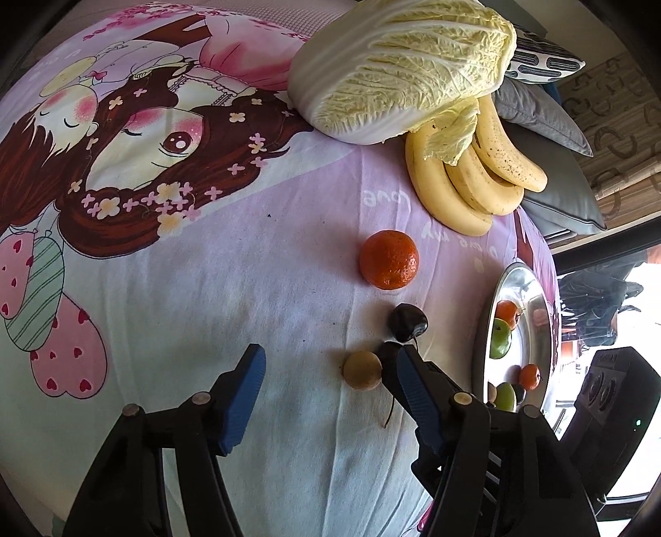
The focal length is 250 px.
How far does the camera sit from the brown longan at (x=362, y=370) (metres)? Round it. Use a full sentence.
The brown longan at (x=362, y=370) lies at roughly 0.14 metres from the camera.
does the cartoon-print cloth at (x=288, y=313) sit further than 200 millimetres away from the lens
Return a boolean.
False
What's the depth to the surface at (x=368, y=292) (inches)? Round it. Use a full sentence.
Measured from the camera, the surface at (x=368, y=292) is 7 inches away.
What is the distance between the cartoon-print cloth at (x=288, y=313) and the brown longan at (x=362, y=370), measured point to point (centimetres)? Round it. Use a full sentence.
The cartoon-print cloth at (x=288, y=313) and the brown longan at (x=362, y=370) are 5 centimetres apart.
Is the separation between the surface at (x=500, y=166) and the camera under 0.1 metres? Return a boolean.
False
